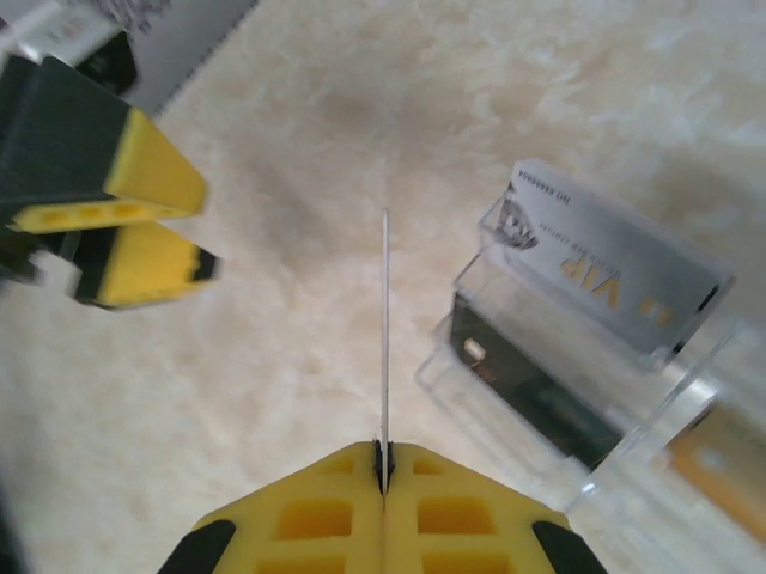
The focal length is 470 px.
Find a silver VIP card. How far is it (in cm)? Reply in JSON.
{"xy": [600, 256], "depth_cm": 18.0}
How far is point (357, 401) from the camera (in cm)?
30.5
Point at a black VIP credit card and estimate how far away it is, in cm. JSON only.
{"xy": [576, 429], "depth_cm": 20.0}
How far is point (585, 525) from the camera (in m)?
0.233
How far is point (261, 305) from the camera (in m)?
0.363
